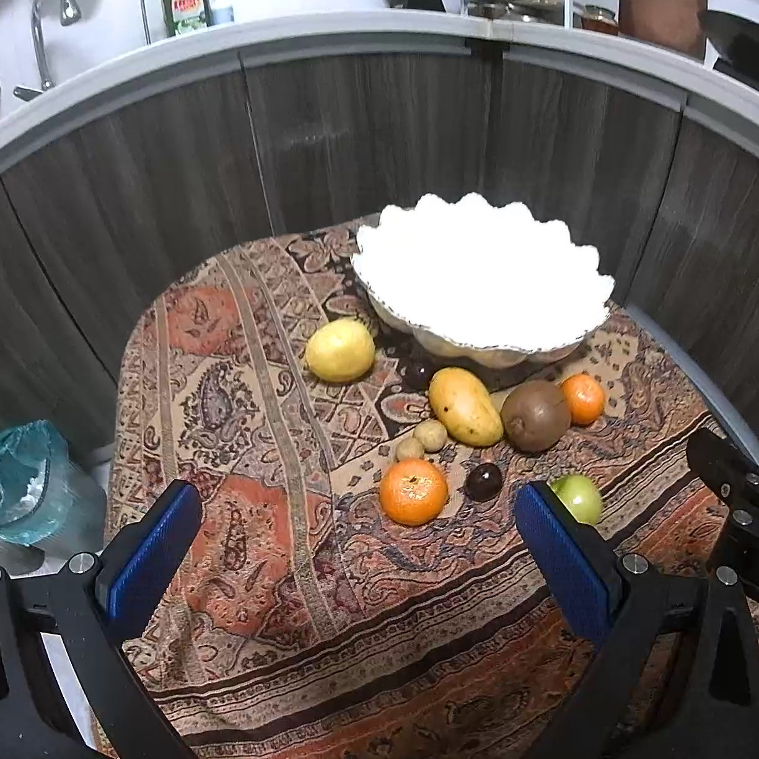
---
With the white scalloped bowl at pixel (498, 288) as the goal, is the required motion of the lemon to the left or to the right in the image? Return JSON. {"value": "right"}
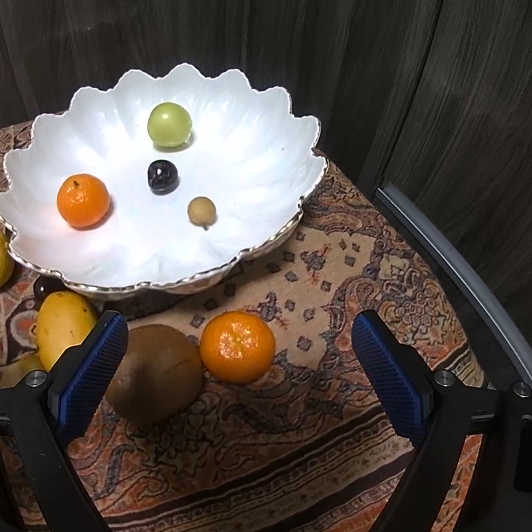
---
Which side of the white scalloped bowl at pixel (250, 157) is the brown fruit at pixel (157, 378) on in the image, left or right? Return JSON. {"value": "left"}
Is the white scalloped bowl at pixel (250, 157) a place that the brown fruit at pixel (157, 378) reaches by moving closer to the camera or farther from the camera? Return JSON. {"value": "farther"}
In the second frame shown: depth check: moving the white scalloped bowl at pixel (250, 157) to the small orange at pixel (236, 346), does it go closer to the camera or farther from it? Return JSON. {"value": "closer"}
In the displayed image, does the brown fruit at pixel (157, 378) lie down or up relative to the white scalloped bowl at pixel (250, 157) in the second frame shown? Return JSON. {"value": "down"}
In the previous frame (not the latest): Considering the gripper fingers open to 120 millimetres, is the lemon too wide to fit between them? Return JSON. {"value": false}
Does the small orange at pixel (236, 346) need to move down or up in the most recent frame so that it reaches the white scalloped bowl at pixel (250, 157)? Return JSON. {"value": "up"}
